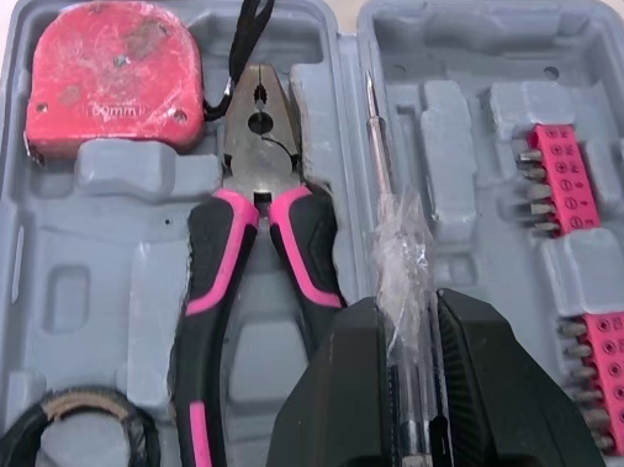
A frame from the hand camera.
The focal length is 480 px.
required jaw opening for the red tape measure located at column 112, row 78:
2 inches
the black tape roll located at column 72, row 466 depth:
6 inches
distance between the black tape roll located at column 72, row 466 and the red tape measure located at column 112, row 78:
5 inches
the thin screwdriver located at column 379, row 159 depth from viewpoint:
5 inches
